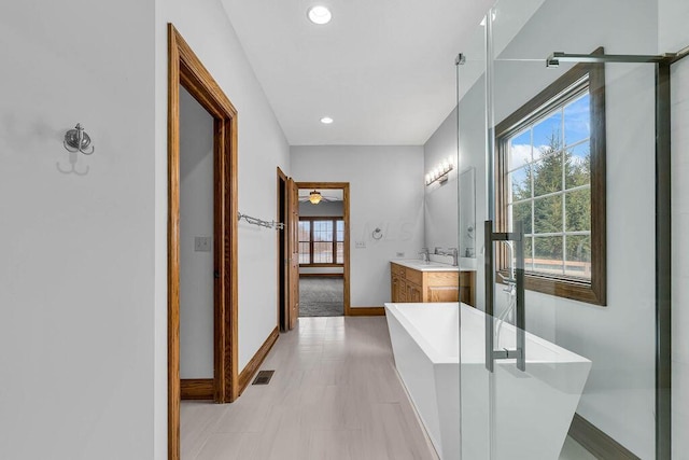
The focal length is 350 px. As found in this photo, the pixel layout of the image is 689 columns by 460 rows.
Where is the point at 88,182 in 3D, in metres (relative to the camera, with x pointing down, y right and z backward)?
(-0.15, -0.80, -1.10)

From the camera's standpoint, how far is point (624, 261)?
2.99ft

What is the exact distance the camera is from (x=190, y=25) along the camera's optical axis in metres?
1.80

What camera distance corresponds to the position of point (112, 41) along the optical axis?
120cm

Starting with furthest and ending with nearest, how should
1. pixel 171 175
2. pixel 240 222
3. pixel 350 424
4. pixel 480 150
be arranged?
pixel 240 222
pixel 350 424
pixel 171 175
pixel 480 150

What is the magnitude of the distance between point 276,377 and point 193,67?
2354 mm

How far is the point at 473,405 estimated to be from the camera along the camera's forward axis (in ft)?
4.47

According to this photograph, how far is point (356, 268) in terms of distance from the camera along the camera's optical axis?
5484 millimetres

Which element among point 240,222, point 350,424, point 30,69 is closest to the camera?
point 30,69

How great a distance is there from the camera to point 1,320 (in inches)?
32.6

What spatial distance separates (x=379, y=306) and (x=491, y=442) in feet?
13.9

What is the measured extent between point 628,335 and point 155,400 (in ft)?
5.38

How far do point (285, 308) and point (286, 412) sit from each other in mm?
2212

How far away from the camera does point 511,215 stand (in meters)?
1.13

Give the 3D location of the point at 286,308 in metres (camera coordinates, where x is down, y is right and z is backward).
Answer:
(1.01, -0.74, -4.48)

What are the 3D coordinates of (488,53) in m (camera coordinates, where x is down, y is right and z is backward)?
(-0.62, 0.51, -1.23)

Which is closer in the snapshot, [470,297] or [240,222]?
[470,297]

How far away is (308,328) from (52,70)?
13.5 feet

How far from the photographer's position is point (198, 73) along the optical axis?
190 cm

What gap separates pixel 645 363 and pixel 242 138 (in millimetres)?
2720

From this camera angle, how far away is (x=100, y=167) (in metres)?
1.15

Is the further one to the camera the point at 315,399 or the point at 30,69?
the point at 315,399
